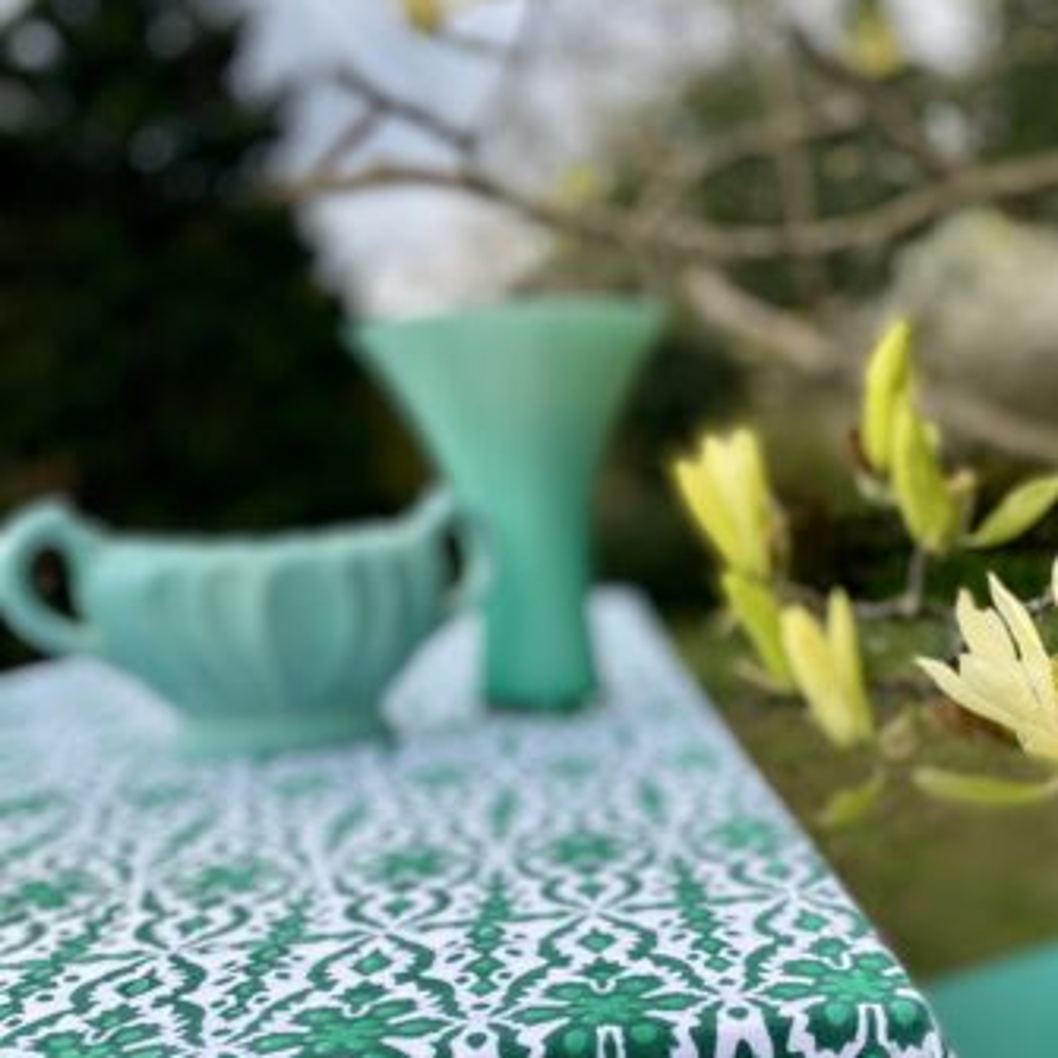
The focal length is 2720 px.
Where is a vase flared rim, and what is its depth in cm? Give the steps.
Position in the image: (522, 311)
Opposite edges: (352, 323), (661, 304)
Apparent size = √((661 - 352)² + (323 - 304)²) = 310 px
Actual size ≈ 16.9 cm
Distance = focal length · actual size / apparent size = 2720 · 16.9 / 310 = 148.3 cm
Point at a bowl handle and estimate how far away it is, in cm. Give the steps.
Position in the image: (472, 541)
Opposite edges: (437, 487), (475, 604)
Apparent size = √((475 - 437)² + (604 - 487)²) = 123 px
Actual size ≈ 6.7 cm
Distance = focal length · actual size / apparent size = 2720 · 6.7 / 123 = 148.2 cm
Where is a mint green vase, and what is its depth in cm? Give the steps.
Position in the image: (522, 459)
Opposite edges: (506, 304), (544, 705)
Apparent size = √((544 - 506)² + (705 - 304)²) = 403 px
Actual size ≈ 22.3 cm
Distance = focal length · actual size / apparent size = 2720 · 22.3 / 403 = 150.5 cm
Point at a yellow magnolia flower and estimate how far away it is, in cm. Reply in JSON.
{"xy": [1040, 677], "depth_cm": 95.9}
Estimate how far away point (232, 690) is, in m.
1.387
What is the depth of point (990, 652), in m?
0.966
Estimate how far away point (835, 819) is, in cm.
114.9
